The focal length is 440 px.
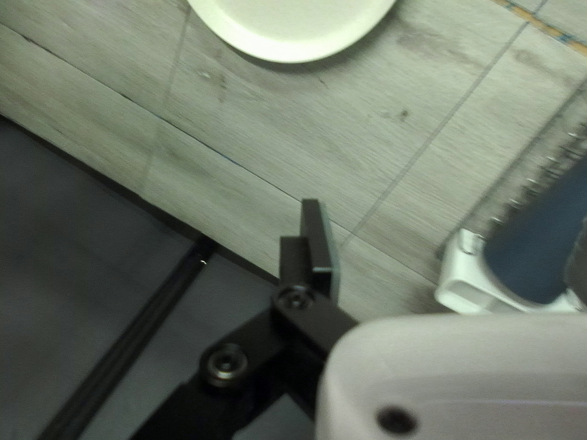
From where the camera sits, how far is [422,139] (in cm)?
49.2

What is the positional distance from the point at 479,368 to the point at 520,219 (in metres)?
0.431

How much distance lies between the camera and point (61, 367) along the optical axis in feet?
1.864

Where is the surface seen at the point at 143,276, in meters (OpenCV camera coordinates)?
(-0.244, 0.092, 0.702)

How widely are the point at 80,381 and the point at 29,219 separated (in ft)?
0.879

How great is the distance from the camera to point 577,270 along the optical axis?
0.153 m

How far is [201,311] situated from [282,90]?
0.376m

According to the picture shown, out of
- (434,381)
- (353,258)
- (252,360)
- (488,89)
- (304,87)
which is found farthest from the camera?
(353,258)

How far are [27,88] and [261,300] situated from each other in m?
0.495

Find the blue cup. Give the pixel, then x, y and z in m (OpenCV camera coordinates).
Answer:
[567, 216], at (0.247, -0.003, 0.410)

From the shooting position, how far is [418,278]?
24.11 inches

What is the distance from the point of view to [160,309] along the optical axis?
675mm

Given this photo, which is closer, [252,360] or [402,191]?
[252,360]

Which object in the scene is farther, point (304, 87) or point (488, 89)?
point (304, 87)

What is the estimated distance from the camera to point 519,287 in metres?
0.441

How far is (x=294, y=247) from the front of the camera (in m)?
0.131

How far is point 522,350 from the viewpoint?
7.6cm

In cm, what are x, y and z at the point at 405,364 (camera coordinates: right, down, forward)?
(1.8, 2.4, 7.4)
